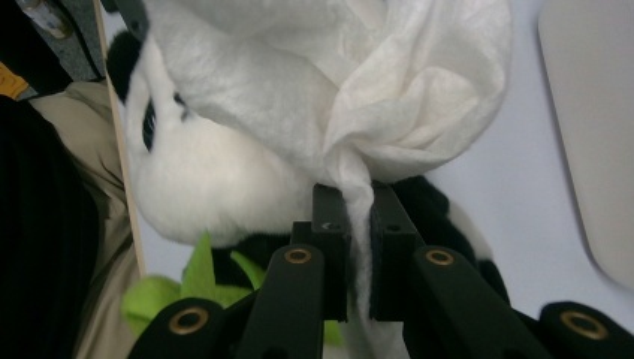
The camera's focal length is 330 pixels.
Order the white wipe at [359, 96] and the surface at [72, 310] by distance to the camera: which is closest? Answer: The white wipe at [359, 96].
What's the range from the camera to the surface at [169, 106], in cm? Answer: Approx. 9.6 centimeters.
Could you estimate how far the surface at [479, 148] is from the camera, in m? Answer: Approx. 0.257 meters.
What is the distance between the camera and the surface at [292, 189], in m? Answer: Approx. 0.103 meters.
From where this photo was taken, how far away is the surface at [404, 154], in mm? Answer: Approx. 92 millimeters.
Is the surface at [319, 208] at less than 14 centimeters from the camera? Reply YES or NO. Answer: YES.
